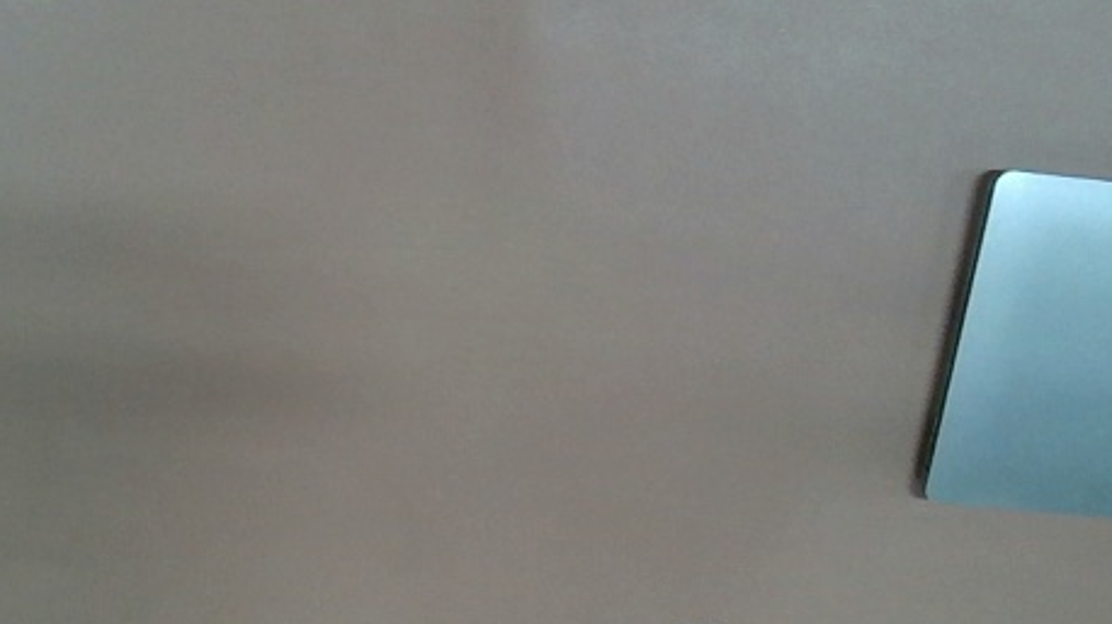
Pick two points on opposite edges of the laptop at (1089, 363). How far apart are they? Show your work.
Physical size ≈ 21.2 cm
Opposite edges: (1077, 513), (1104, 180)
Size in the image = √((1104 − 1077)² + (513 − 180)²) = 334 px
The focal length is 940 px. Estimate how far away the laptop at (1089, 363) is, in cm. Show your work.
Distance = focal length × physical size ÷ size in the image = 940 × 21.2 ÷ 334 = 59.7 cm
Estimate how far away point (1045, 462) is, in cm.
58.7
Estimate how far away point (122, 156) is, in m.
0.541
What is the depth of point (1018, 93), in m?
0.542
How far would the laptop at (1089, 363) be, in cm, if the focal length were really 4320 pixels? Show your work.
Distance = focal length × physical size ÷ size in the image = 4320 × 21.2 ÷ 334 = 274.2 cm
